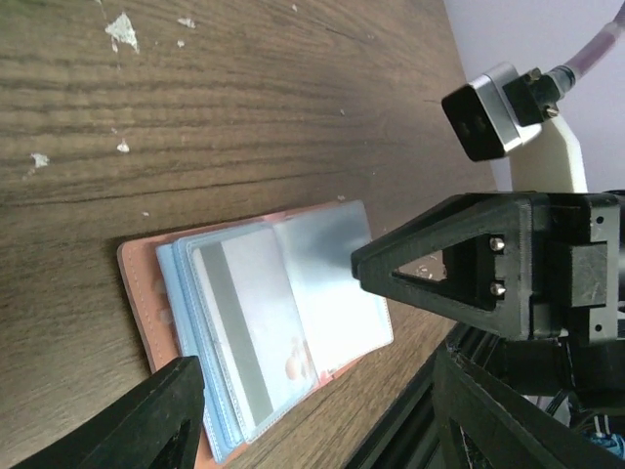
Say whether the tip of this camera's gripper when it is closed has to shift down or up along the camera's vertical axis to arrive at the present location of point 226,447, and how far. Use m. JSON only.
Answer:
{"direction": "down", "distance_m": 0.055}

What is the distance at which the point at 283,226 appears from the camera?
0.721 feet

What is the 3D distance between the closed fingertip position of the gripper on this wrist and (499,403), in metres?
0.043

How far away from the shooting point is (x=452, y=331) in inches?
15.47

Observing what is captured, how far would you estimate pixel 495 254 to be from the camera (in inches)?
6.91

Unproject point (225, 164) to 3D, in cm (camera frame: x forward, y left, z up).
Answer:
(20.8, 5.0, 4.0)

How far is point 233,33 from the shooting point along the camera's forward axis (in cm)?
23.5

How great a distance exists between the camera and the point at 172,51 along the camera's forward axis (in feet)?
0.645

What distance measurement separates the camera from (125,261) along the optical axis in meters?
0.152

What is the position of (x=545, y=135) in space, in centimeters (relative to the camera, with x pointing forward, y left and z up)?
(18.5, -11.2, 5.0)

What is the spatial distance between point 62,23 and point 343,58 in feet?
0.756

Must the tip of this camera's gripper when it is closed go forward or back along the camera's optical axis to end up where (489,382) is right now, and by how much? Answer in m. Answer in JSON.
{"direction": "back", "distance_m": 0.022}

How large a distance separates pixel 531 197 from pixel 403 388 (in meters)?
0.190

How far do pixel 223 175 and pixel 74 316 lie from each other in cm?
9.9

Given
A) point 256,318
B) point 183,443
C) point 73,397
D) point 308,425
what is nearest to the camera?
point 183,443

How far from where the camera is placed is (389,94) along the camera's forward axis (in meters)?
0.393

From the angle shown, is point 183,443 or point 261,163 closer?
point 183,443

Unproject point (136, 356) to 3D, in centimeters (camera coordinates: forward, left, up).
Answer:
(15.3, 7.3, -4.8)

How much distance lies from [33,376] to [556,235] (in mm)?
212

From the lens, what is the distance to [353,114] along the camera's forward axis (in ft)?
1.075

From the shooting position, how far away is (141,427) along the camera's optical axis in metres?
0.063

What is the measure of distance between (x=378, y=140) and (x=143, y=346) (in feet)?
0.892

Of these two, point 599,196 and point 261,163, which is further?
point 261,163

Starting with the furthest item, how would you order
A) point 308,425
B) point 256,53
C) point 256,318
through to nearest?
point 256,53 → point 308,425 → point 256,318

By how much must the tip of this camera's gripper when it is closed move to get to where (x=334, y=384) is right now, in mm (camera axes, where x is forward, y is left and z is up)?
(143, -11, -57)

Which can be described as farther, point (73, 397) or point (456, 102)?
point (456, 102)

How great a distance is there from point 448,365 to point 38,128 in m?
0.162
